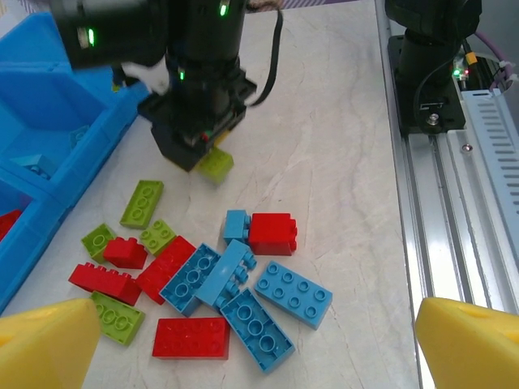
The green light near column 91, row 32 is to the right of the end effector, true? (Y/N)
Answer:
N.
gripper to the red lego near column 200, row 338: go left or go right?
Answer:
left
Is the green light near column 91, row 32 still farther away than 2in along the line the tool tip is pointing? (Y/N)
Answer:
Y.
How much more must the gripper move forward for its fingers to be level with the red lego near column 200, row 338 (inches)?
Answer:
4.8
